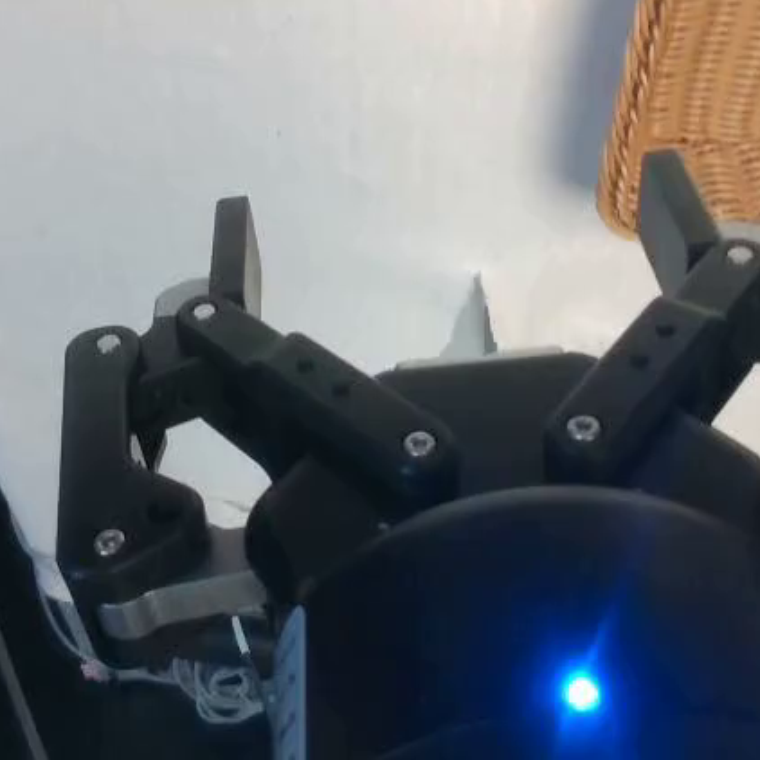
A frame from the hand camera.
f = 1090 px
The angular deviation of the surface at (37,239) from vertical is 90 degrees.
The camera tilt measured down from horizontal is 42 degrees.
